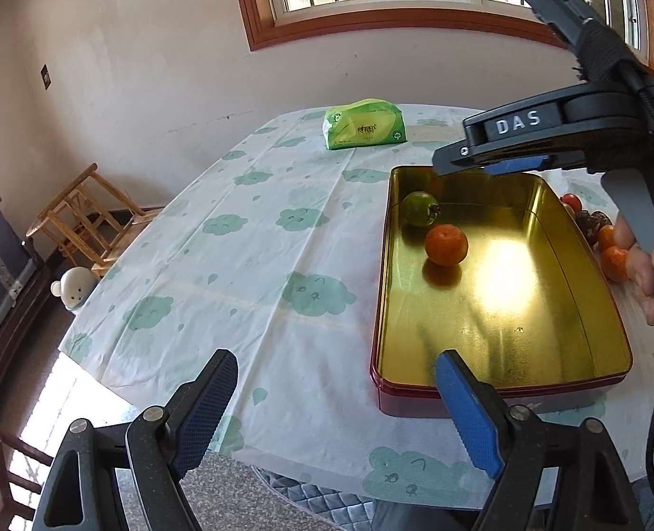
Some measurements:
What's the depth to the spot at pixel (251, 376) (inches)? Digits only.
8.0
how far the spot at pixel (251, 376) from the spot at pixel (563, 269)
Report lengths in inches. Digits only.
11.4
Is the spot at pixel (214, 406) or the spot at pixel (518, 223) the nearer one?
spot at pixel (214, 406)
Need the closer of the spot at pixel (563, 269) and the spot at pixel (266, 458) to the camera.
spot at pixel (266, 458)
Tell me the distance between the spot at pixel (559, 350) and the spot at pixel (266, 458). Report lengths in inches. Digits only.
8.9
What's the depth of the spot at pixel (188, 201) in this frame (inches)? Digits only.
17.2
